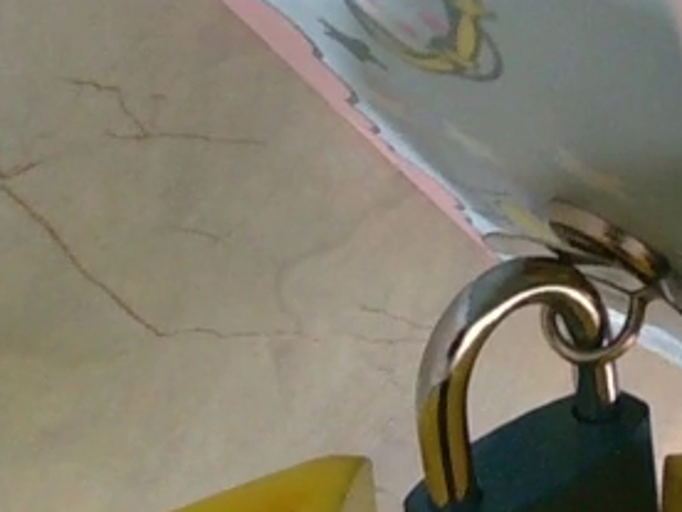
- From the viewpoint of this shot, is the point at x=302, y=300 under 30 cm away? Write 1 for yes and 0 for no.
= 1
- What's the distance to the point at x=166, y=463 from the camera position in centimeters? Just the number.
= 13
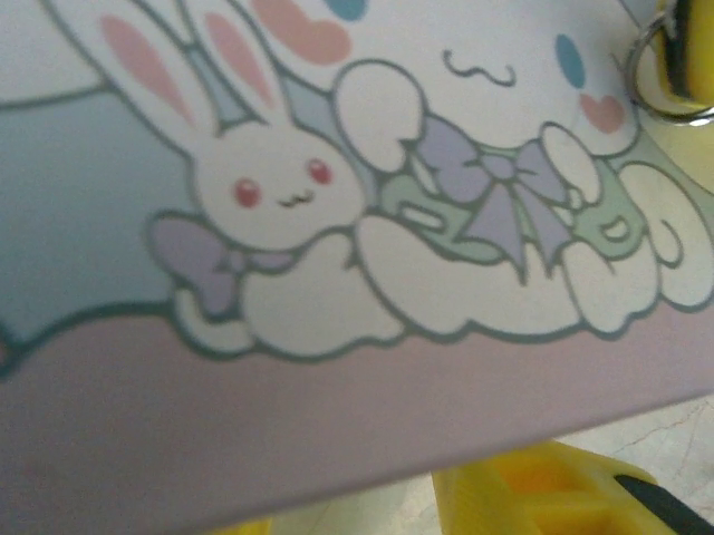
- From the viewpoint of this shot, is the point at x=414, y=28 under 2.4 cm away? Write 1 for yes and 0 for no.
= 0
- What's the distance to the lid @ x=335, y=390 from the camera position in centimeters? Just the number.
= 3
